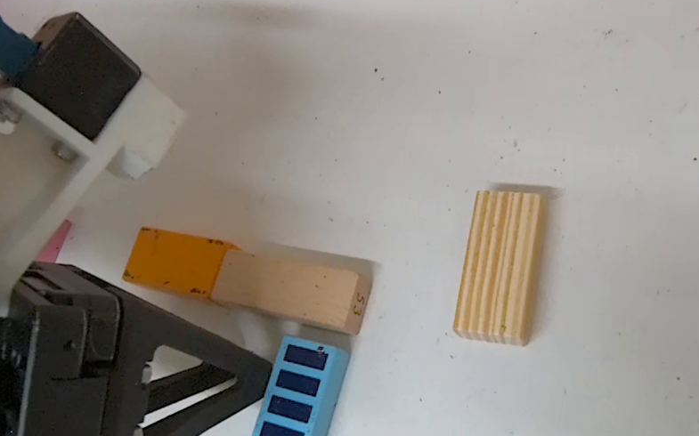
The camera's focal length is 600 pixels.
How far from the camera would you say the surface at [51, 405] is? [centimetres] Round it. about 20 centimetres
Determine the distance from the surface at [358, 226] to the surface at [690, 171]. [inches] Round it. about 6 inches
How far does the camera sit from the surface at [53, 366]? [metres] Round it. about 0.21 metres
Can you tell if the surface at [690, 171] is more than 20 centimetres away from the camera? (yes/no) yes
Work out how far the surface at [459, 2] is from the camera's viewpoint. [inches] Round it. about 13 inches
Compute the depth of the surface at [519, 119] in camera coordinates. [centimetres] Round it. about 29 centimetres
